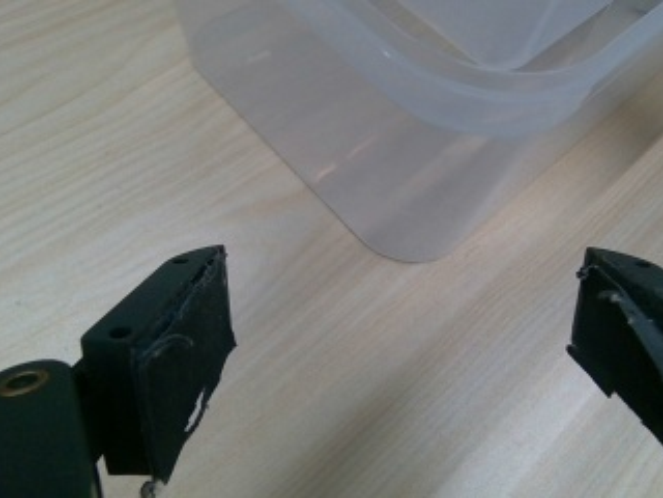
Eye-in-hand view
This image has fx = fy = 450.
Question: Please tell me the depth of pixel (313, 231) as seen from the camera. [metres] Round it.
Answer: 0.19 m.

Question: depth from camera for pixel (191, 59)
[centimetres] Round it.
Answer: 23 cm.

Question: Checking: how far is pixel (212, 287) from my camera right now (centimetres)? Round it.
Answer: 9 cm.

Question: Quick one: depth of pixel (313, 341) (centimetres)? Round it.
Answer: 17 cm.

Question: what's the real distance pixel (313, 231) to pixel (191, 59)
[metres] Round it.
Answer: 0.11 m.

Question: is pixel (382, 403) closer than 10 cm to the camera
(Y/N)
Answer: N.

